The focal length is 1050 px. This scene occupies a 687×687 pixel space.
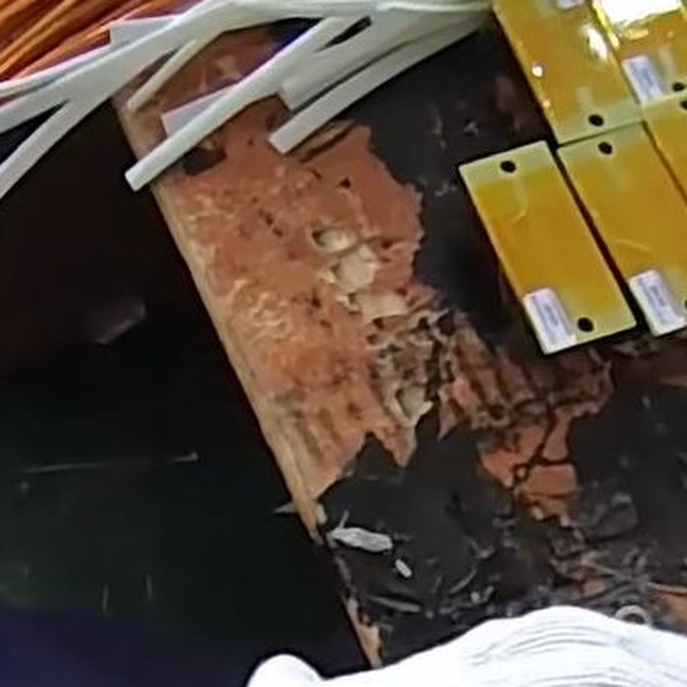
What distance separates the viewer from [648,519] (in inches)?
14.49

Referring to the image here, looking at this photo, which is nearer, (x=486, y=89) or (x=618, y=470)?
(x=618, y=470)

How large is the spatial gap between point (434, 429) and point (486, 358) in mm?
31

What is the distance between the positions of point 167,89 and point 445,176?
11.1 centimetres

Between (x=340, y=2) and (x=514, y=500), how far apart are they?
187mm

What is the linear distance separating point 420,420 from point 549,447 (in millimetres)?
43

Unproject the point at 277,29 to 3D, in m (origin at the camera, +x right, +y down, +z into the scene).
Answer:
(-0.026, -0.124, 0.412)

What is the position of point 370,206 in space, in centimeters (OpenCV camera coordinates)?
(0.9, -5.1, 39.7)

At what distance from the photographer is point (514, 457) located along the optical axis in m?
0.370

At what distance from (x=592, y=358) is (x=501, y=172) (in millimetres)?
72

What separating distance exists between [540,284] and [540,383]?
41 millimetres

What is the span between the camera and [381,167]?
0.401 m

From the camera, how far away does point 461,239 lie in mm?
389

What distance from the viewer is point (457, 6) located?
40.0 cm

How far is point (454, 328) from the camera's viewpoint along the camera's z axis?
0.383m

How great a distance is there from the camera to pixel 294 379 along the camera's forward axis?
37.3cm

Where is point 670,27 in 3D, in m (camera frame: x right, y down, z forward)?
(0.111, -0.110, 0.386)

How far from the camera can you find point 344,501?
1.185 feet

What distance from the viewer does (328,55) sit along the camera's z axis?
1.305ft
